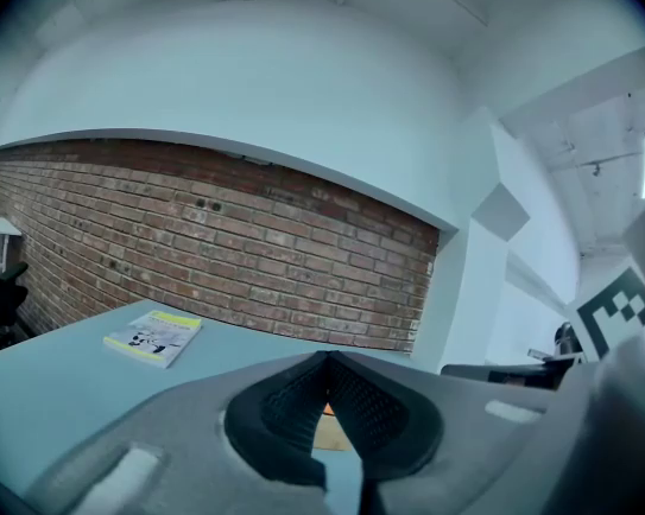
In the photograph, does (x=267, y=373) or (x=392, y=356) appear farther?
(x=392, y=356)

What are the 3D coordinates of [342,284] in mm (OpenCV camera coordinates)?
(86, 115, 760)

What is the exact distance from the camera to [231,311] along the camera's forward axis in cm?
66.2

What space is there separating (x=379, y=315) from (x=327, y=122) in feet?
2.822

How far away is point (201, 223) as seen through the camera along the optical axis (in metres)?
0.646

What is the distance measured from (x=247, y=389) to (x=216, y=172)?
0.836 meters

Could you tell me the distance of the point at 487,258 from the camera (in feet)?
2.352

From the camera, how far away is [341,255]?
0.762 metres

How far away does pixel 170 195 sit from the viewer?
616 mm

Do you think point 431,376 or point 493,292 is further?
point 493,292

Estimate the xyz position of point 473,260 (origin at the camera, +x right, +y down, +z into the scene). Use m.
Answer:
(0.711, 0.007, 0.694)

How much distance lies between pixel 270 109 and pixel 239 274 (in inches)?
25.79

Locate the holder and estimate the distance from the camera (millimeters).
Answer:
(333, 432), 220 millimeters

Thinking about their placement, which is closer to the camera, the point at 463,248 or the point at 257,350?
the point at 257,350

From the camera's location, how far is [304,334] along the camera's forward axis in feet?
2.362

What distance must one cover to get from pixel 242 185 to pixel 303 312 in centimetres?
58.2

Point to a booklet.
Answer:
(155, 337)

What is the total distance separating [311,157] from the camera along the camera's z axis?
602mm

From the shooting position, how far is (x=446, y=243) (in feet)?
2.694
